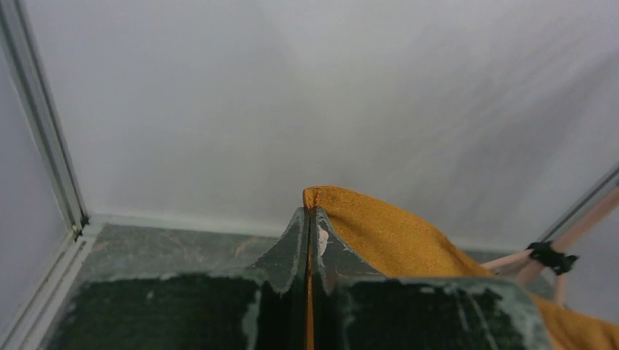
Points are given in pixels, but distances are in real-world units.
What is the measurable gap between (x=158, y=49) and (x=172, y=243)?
15.04 inches

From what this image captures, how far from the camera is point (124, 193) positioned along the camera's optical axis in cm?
65.3

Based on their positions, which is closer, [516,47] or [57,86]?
[57,86]

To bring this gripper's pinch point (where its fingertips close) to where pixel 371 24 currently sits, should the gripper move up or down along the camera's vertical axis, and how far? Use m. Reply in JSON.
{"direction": "up", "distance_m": 0.260}

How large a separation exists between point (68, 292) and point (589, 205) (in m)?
1.15

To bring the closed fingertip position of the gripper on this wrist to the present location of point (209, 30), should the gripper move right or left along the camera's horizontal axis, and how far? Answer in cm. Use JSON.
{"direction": "left", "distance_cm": 15.9}

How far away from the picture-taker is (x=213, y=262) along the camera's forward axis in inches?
25.47

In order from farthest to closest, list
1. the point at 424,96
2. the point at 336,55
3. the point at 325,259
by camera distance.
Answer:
the point at 424,96
the point at 336,55
the point at 325,259

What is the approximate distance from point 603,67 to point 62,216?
1.09m

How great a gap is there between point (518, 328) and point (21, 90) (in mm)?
660

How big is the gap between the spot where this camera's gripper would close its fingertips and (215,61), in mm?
445

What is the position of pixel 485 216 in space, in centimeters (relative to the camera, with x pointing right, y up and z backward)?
(44.6, -10.4, -81.7)

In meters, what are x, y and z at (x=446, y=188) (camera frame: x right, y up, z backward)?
(0.310, -0.029, -0.740)

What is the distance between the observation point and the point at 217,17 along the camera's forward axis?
471mm

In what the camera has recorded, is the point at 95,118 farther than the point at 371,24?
Yes

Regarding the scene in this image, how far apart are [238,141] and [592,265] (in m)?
0.91

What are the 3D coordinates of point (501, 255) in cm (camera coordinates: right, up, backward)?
(52.3, -22.2, -87.5)

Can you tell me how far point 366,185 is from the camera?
2.326ft

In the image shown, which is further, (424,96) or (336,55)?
(424,96)

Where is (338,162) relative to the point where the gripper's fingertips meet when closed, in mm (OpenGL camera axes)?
(52, 46, -513)

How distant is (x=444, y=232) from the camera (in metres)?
0.84

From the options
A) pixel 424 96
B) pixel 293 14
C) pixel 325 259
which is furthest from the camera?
pixel 424 96

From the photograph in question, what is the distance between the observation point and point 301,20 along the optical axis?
48.6 cm

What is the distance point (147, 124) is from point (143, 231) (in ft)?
0.79

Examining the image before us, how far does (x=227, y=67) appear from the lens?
518 mm

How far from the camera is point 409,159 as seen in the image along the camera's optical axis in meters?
0.68

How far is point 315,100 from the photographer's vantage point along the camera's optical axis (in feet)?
1.87
